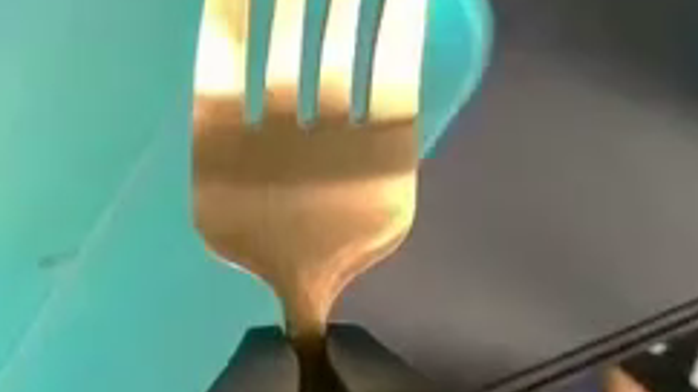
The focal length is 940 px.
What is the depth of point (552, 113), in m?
0.31
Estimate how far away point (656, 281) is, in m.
0.41
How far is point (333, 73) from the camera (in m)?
0.10
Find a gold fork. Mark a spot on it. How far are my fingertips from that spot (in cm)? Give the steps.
Where the fingertips would meet: at (299, 366), depth ≈ 11.0 cm
Gold fork: at (304, 174), depth ≈ 9.9 cm
Ahead = object depth − fingertip depth = 9.9 − 11.0 = -1.1 cm
Right of the fingertips ≈ -0.1 cm
Down from the fingertips ≈ -2.2 cm
Straight-line distance = √(ahead² + right² + down²) = √((-1.1)² + (-0.1)² + (-2.2)²) = 2.5 cm
